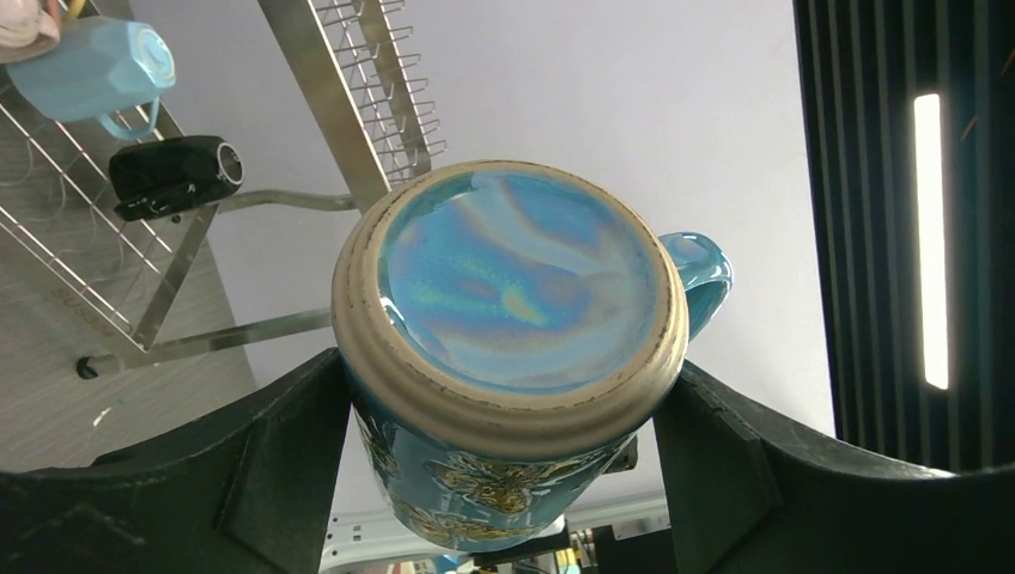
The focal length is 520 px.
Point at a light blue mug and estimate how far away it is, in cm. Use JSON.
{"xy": [523, 310], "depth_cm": 11.0}
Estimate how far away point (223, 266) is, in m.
0.81
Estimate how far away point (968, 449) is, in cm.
207.5
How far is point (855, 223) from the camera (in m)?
2.33
